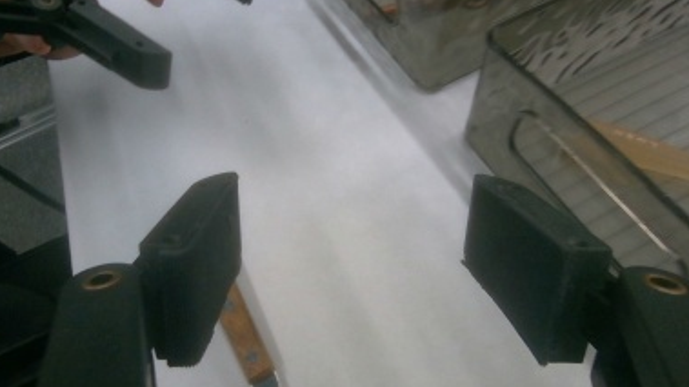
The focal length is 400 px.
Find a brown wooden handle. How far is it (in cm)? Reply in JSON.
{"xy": [255, 360], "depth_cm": 18.1}
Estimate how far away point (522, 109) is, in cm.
17.2
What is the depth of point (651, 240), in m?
0.140
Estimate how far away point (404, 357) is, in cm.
18.4
